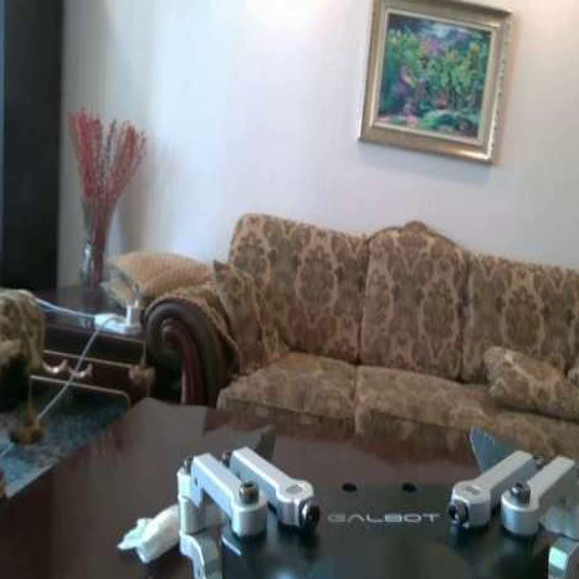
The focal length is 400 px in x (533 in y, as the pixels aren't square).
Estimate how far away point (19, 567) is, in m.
0.56
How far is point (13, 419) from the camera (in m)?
1.19
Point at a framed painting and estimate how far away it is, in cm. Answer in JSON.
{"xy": [437, 50], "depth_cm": 227.7}
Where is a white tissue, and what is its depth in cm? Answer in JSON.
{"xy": [153, 534], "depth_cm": 60.6}
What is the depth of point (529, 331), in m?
2.05
